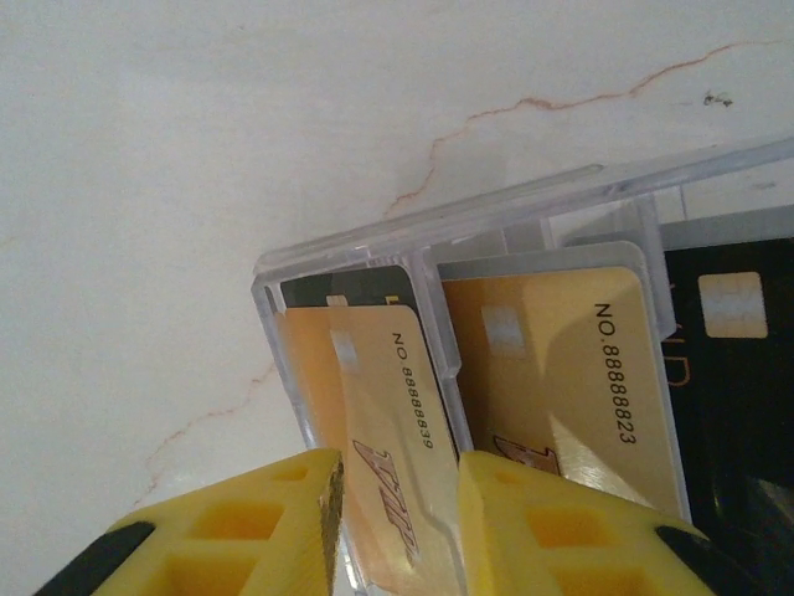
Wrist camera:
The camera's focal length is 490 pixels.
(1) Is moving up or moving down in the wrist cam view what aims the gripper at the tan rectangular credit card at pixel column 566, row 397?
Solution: Up
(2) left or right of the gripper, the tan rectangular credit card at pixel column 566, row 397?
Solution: Right
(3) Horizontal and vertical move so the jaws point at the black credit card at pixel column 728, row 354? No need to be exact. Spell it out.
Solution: Right fifty-four millimetres, up twenty-eight millimetres
